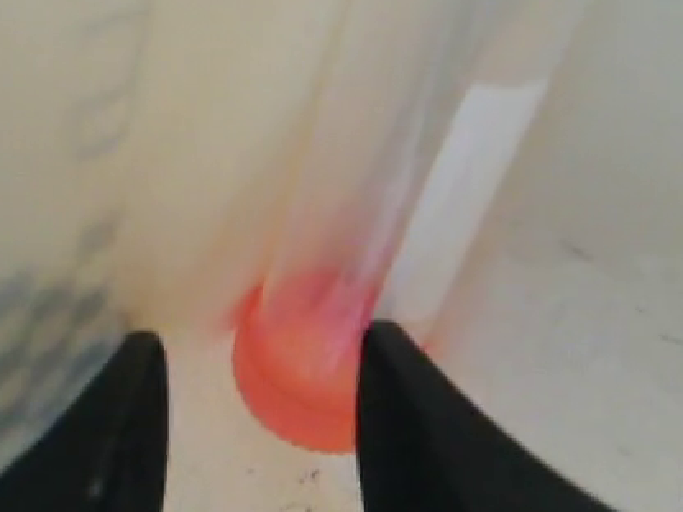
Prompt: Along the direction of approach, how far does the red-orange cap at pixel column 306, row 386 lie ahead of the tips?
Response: 0.024 metres

